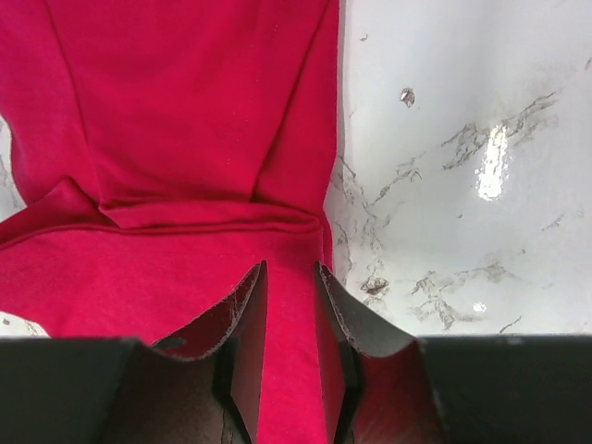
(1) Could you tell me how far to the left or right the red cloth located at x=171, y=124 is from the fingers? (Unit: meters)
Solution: Roughly 0.055 meters to the left for the red cloth located at x=171, y=124.
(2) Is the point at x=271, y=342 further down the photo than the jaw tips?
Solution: Yes.
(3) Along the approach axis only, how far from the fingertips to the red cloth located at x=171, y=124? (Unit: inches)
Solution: That'd be 2.5 inches.
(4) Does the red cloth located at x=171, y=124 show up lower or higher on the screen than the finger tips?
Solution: The red cloth located at x=171, y=124 is higher in the picture.
